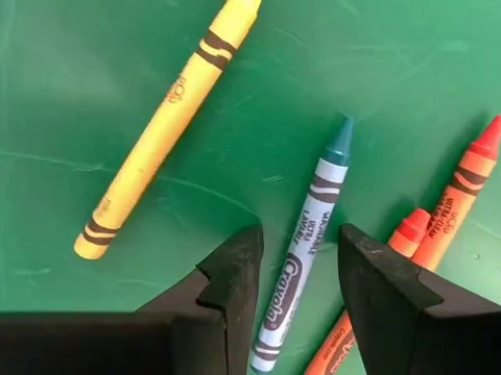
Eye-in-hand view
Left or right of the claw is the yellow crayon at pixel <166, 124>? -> Left.
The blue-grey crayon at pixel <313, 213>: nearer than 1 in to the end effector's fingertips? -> yes
